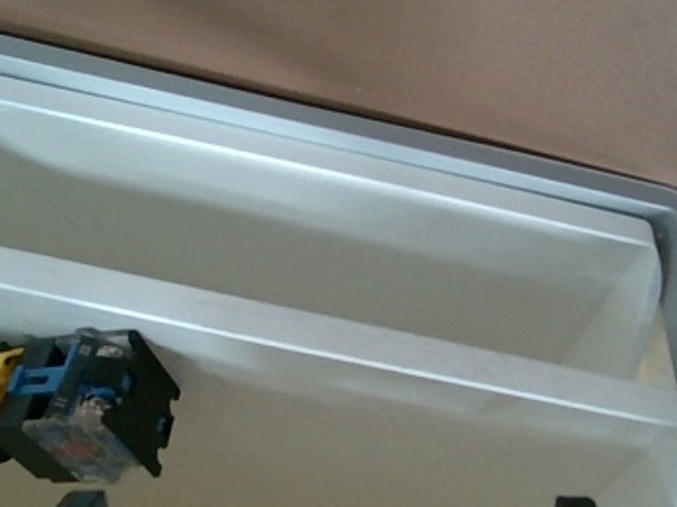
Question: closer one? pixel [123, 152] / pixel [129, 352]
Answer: pixel [129, 352]

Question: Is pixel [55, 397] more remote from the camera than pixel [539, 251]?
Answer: Nope.

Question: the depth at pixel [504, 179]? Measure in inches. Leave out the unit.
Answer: 10

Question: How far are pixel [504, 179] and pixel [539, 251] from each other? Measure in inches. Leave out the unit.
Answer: 1

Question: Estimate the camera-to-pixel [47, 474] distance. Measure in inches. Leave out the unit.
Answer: 9

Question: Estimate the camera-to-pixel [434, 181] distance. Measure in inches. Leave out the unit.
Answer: 10

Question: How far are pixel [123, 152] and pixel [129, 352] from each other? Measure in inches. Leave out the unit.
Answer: 3

